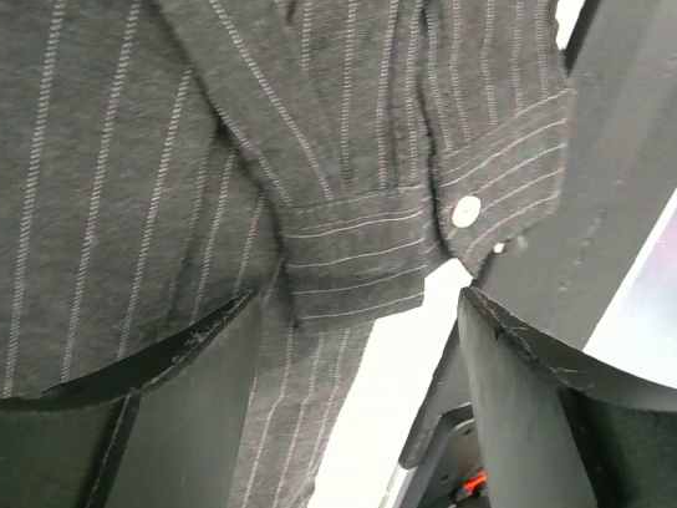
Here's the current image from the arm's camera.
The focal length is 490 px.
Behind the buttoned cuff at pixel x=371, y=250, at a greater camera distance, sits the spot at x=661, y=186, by 8 cm.
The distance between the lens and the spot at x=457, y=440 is 27 cm.
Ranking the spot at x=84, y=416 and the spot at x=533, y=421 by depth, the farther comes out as the spot at x=533, y=421.
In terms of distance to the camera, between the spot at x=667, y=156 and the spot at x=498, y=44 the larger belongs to the spot at x=667, y=156.
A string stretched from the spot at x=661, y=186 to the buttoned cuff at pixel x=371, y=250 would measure 17 cm.
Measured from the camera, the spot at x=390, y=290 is 17 cm away.
